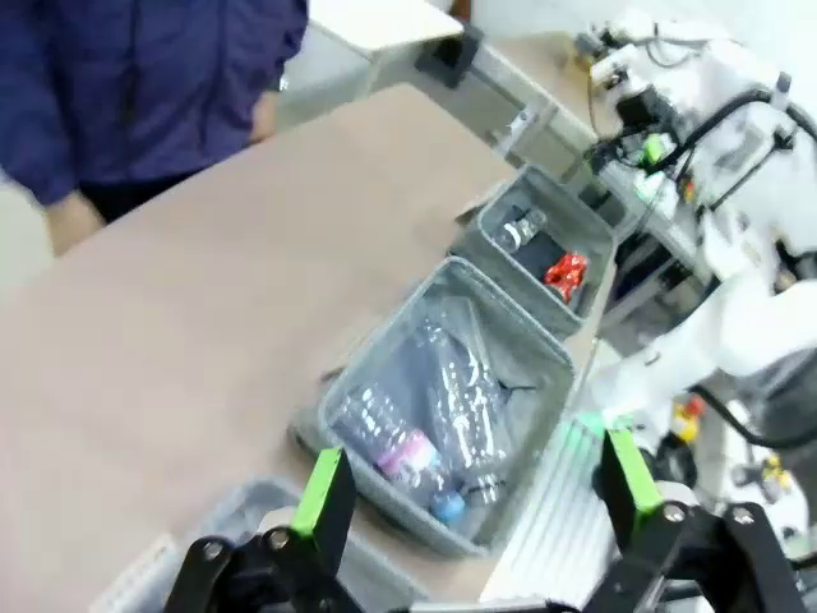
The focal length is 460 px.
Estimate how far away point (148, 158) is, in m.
0.49
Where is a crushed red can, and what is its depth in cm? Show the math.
Pixel: (566, 275)
Edges: (556, 262), (580, 284)
Span in the image = √((580 − 556)² + (284 − 262)²) = 33 px
True span ≈ 5.4 cm
Depth = focal length × true span ÷ span in the image = 460 × 5.4 ÷ 33 = 75.3 cm
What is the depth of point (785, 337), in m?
0.56
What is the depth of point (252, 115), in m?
0.60
